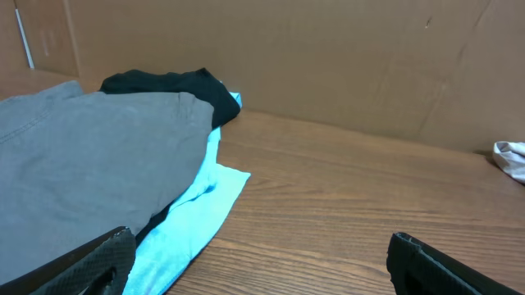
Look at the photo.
Checking: how far is the grey cloth at (102,152) from my camera right now? Answer in a sentence. Answer: The grey cloth at (102,152) sits about 12.8 inches away.
Checking: how far is the light-blue garment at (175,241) from my camera right now? Answer in a sentence. Answer: The light-blue garment sits about 10.1 inches away.
Identify whether the grey cloth at (102,152) is left or right of the gripper in the image. Tell me briefly. Answer: Left, as far as I can tell.
